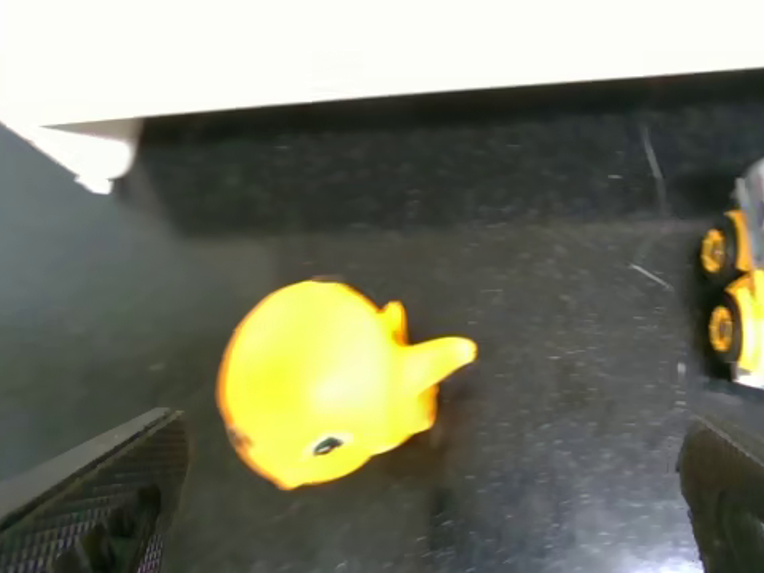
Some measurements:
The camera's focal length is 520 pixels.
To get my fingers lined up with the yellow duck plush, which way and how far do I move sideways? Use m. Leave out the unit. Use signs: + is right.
-0.031

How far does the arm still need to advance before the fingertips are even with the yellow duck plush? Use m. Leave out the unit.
0.071

